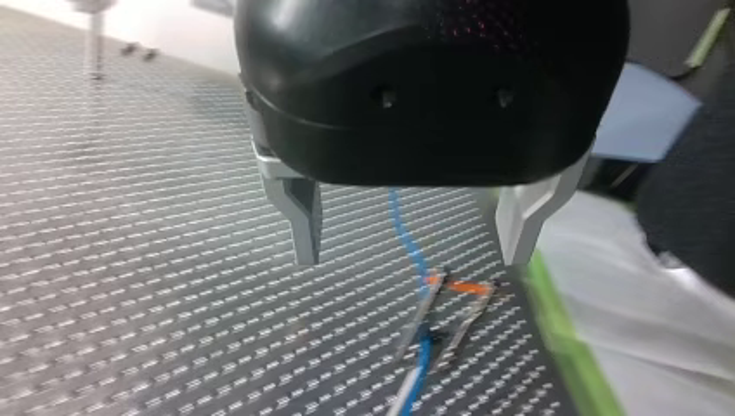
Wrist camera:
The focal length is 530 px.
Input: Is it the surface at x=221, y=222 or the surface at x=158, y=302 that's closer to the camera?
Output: surface at x=158, y=302
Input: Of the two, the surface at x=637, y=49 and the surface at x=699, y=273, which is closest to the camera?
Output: surface at x=699, y=273
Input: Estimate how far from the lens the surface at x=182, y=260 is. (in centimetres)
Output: 44.2
